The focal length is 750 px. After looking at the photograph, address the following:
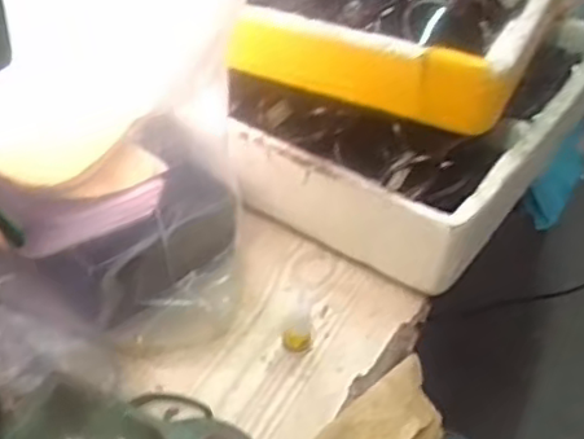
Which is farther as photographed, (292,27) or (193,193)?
(292,27)

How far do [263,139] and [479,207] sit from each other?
183mm

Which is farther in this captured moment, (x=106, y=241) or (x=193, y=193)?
(x=193, y=193)

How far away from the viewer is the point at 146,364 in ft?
1.848

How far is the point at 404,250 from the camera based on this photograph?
0.618 meters

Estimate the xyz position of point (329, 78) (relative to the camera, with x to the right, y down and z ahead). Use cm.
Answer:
(3.0, -11.7, 65.8)

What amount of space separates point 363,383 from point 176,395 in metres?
0.142

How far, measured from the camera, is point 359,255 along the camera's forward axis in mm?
642

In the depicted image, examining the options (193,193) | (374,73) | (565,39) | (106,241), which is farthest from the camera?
(565,39)

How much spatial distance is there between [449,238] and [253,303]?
0.162 metres

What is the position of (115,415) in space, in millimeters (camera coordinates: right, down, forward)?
(-108, 120, 447)

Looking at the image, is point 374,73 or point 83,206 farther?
point 374,73

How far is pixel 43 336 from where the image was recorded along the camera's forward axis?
0.528 m

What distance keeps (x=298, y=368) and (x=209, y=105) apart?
216 millimetres

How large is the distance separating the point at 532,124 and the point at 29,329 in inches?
18.42

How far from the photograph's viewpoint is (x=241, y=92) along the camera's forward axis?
694 mm

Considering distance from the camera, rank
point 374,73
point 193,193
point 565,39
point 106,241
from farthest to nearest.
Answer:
point 565,39 > point 374,73 > point 193,193 > point 106,241

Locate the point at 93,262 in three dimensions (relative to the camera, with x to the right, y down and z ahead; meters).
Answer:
(-0.137, 0.030, 0.510)

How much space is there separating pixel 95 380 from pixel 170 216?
0.430 ft

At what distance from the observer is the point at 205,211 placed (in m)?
0.565

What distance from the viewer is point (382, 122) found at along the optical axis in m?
0.709

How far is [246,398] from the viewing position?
0.544 metres

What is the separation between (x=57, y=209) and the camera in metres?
0.525
